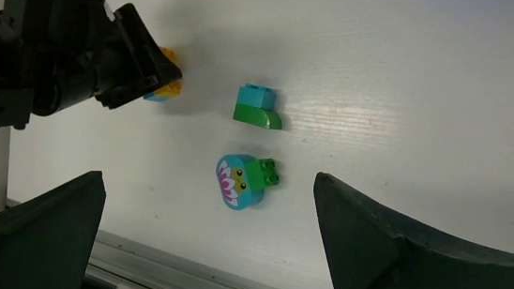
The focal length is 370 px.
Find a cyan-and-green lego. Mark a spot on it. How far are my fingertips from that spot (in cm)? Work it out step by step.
Where the fingertips would meet: at (207, 181), depth ≈ 14.9 cm
Cyan-and-green lego: at (256, 99), depth ≈ 40.0 cm
Forward = object depth − fingertip depth = 40.0 − 14.9 = 25.1 cm
Right of the fingertips ≈ 4.3 cm
Down from the fingertips ≈ -5.6 cm
Total distance = √(forward² + right² + down²) = √(25.1² + 4.3² + (-5.6)²) = 26.1 cm
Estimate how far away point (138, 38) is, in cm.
40.7
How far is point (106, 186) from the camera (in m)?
0.57
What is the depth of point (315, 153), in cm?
39.6
